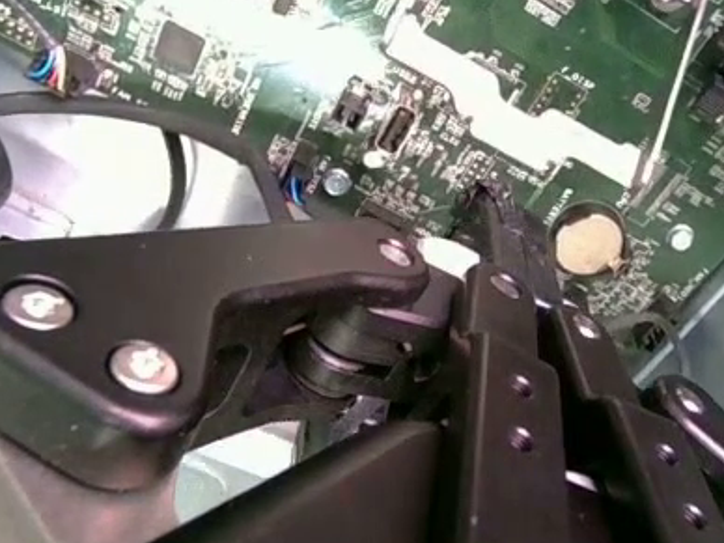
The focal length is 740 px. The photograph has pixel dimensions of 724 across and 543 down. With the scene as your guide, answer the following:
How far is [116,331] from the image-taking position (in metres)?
0.079

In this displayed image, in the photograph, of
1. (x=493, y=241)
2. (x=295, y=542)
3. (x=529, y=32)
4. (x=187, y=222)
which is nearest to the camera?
(x=295, y=542)

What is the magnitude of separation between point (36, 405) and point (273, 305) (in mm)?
34

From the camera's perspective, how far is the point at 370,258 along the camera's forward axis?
115 mm

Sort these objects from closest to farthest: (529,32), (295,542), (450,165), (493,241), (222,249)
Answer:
(295,542) < (222,249) < (493,241) < (529,32) < (450,165)

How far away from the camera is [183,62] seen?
20.3 centimetres

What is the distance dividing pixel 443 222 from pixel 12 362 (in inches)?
6.27

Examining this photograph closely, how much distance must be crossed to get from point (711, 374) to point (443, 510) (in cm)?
15.6

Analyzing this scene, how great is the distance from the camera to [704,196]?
204 millimetres

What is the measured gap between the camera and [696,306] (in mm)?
217

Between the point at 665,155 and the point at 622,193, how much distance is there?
1.6cm

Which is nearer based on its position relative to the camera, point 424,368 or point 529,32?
point 424,368

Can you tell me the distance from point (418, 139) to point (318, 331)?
106mm

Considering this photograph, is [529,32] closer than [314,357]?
No

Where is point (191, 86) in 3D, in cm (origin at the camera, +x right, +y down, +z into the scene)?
(-4.5, -5.0, 20.6)

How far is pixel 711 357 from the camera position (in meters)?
0.204

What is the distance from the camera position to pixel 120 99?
20.3 cm

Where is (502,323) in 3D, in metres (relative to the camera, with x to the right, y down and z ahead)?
(0.022, 0.008, 0.113)

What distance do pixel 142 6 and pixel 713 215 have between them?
0.545ft

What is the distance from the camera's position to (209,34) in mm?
198

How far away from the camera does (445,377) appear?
0.104 metres

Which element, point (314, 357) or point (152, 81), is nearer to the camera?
point (314, 357)

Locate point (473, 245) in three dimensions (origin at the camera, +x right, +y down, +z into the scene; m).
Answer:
(0.024, -0.005, 0.156)
